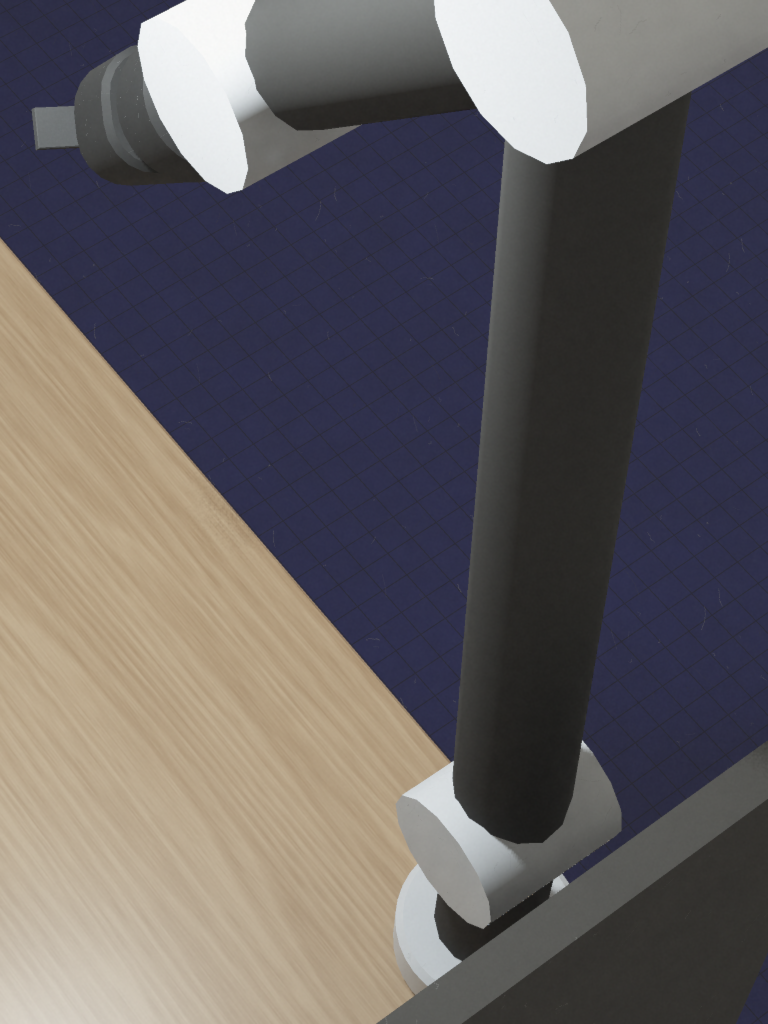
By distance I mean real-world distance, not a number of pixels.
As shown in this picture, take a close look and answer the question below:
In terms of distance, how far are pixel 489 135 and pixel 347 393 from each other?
409mm

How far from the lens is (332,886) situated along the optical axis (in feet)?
4.695

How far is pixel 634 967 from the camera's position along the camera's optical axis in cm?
109.8

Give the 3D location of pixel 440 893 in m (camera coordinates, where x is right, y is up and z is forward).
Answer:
(0.029, -0.197, 1.292)

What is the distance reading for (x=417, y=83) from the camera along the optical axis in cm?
88.1

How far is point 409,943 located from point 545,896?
3.86 inches

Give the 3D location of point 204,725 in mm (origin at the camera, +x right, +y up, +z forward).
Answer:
(-106, -126, 1482)

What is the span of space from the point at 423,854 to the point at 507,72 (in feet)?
1.902

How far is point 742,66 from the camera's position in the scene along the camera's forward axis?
3025mm

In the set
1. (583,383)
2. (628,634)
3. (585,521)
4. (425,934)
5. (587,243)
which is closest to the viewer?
(587,243)

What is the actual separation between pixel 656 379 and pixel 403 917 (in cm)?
146.5

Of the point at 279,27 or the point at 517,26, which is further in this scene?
the point at 279,27

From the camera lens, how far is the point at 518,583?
1.042 m

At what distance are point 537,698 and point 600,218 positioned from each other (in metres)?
0.325

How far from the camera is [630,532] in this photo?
8.743ft

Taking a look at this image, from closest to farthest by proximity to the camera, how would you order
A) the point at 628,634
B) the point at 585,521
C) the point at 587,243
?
1. the point at 587,243
2. the point at 585,521
3. the point at 628,634

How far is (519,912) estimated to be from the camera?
4.297ft

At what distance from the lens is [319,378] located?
2.754m

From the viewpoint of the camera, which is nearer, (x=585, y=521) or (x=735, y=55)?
(x=735, y=55)

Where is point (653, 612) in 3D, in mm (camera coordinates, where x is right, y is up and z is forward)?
(281, -105, 2614)

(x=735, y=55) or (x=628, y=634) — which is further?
(x=628, y=634)

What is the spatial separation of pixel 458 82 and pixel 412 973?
65.6 centimetres

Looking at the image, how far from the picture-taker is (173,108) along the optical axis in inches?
40.85
